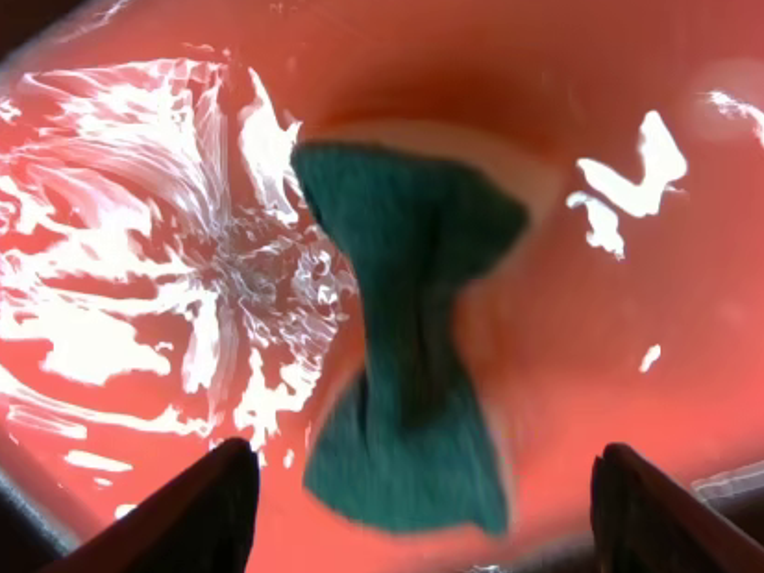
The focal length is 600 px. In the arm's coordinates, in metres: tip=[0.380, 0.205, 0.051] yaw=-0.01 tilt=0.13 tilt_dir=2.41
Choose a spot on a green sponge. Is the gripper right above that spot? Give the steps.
Green sponge: pixel (407, 350)
Spot straight below the gripper: (437, 360)
Gap right in the image ≈ -0.007 m
Gap up in the image ≈ 0.003 m
Image right, in the arm's axes = (cos(yaw), sin(yaw)) = (cos(-0.01), sin(-0.01)) = (1.000, -0.010)
Image up, in the arm's axes = (-sin(yaw), cos(yaw)) = (0.010, 1.000)
Move = gap right × image right + gap up × image up = -0.007 × (1.000, -0.010) + 0.003 × (0.010, 1.000) = (-0.007, 0.003) m
Target = tip + move = (0.380, 0.205) + (-0.007, 0.003) = (0.373, 0.208) m
Distance to move = √((-0.007)² + 0.003²) = 0.008 m
Lined up (within 0.02 m)? 0.008 < 0.02, so yes
